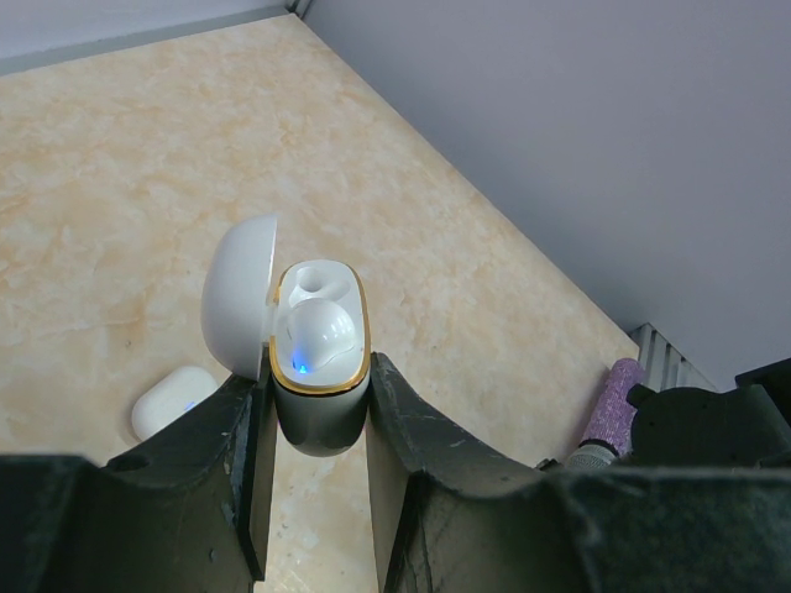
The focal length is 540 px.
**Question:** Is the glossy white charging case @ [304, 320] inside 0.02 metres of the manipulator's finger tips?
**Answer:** no

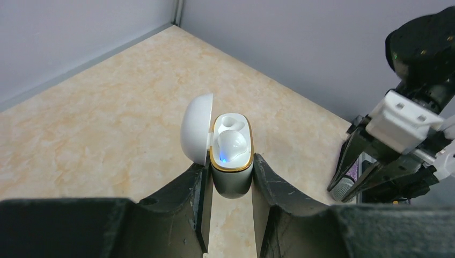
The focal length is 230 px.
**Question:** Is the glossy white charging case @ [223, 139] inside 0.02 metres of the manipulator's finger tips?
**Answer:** no

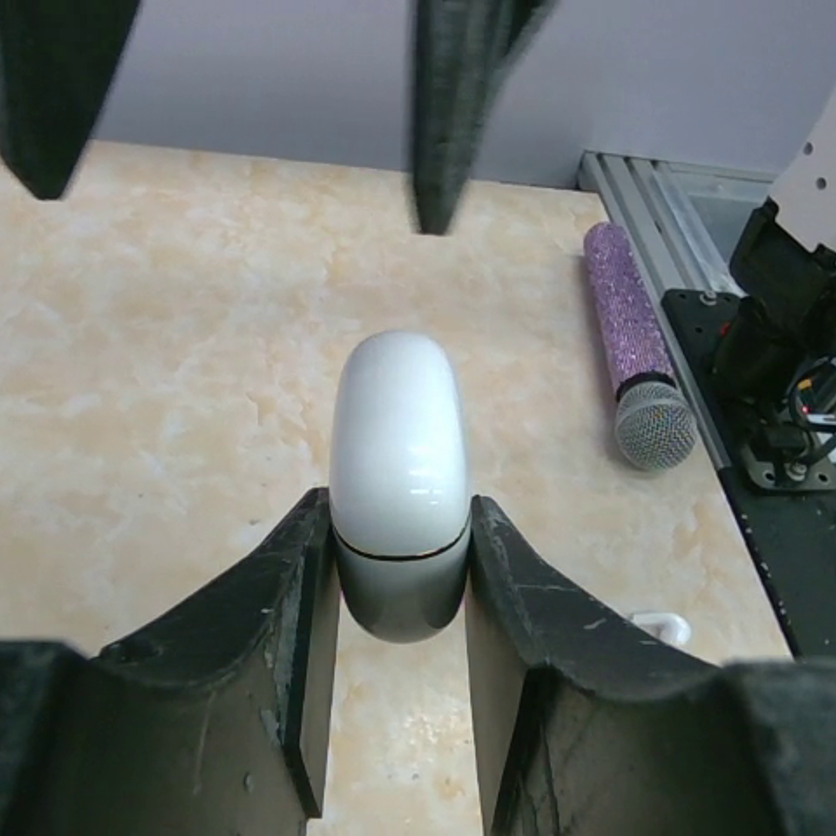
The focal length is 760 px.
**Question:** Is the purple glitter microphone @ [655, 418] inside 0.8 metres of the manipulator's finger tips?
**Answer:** yes

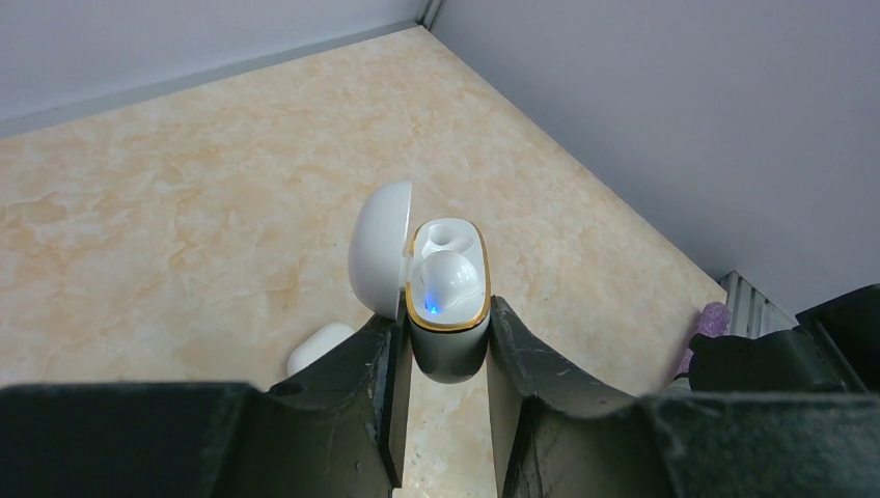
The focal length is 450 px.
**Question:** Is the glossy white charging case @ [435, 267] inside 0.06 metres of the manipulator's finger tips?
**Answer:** yes

